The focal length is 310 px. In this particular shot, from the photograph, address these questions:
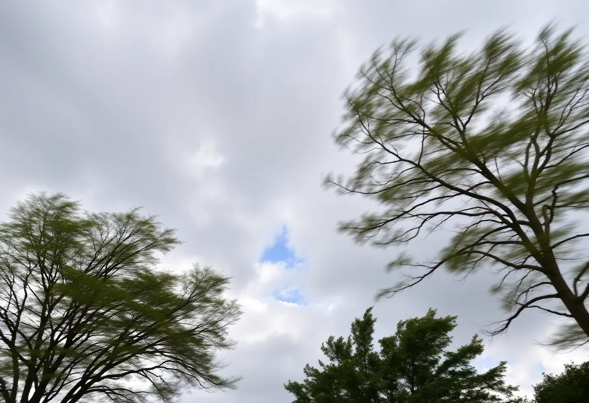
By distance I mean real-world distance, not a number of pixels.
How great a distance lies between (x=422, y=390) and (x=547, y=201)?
285 inches

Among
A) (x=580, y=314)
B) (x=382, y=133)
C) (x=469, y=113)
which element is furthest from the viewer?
(x=382, y=133)

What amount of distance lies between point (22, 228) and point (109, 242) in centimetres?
265

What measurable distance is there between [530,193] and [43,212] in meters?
14.2

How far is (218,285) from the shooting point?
13.8m

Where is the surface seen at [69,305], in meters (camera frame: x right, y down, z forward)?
(-7.93, 3.66, 10.78)

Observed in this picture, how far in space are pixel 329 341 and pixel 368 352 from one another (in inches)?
76.6

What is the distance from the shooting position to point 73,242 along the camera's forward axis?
1069 cm

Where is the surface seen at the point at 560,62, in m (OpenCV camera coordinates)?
(4.26, -2.22, 4.90)

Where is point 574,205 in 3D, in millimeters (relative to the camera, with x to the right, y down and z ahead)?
(4581, 67, 5012)

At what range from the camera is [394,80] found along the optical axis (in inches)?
255

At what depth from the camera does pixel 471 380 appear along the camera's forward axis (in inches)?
392

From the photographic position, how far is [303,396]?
41.4 feet

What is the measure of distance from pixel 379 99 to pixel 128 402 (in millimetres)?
14554

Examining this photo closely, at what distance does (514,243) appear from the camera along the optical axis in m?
5.55

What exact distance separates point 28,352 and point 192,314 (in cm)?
519

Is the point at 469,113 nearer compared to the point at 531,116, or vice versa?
the point at 531,116

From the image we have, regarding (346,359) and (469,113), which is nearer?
(469,113)

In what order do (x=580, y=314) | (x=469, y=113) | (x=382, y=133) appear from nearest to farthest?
1. (x=580, y=314)
2. (x=469, y=113)
3. (x=382, y=133)

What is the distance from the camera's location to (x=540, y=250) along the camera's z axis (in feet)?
15.6

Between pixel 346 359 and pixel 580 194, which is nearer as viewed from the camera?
pixel 580 194

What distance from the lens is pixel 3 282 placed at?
1067cm

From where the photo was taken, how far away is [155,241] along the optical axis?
12.8m
